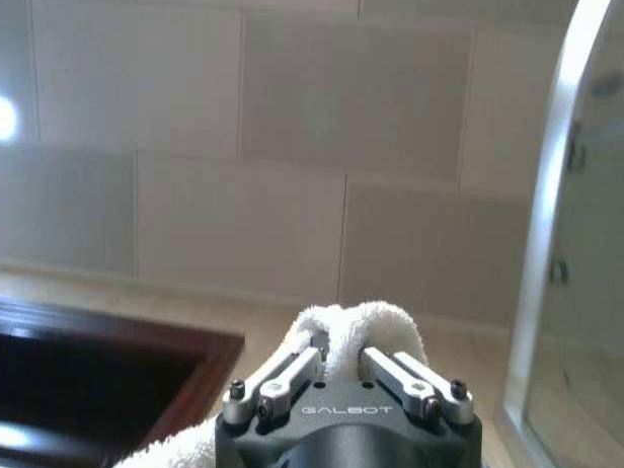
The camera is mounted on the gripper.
Which is nearer in depth, point <512, 168> or point <609, 421>?
Answer: point <609, 421>
Tell me the distance between the camera and point <160, 369>. Use cm.
Answer: 68.5 centimeters
How distant is point <206, 224> from point <512, 168>, in cm?
Answer: 83.7 centimeters
Straight-line distance, point <398, 294> to point <212, 204>, in cm?
Answer: 55.7 centimeters
Give the depth of point <206, 224> relative to the camera. Use cm.
Answer: 95.2 centimeters
Please tell me the depth of point <462, 225> as seen from the camera. Use cm.
Answer: 87.5 centimeters
What distance separates point <212, 204> from the camera, in cm?
Answer: 94.3 centimeters
What's the range from the camera to point <398, 294>, in cm?
Answer: 91.3 centimeters
